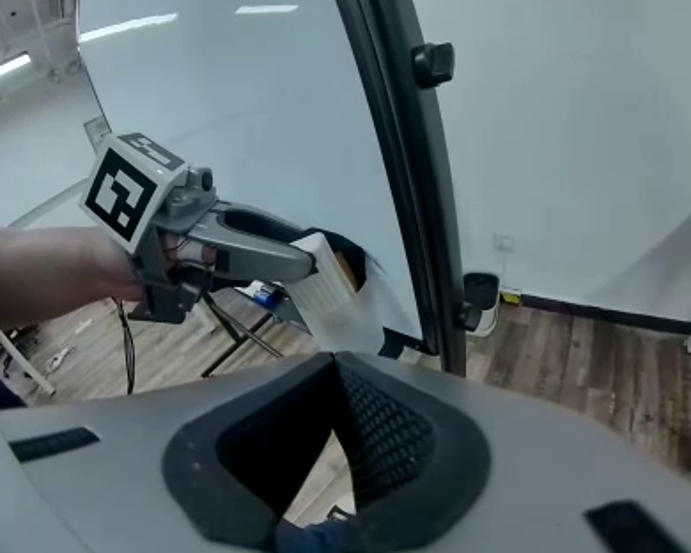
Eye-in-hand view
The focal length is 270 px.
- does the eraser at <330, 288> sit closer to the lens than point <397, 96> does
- nope
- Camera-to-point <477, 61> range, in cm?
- approx. 64.3 centimetres
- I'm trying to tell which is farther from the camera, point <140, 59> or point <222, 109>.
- point <140, 59>
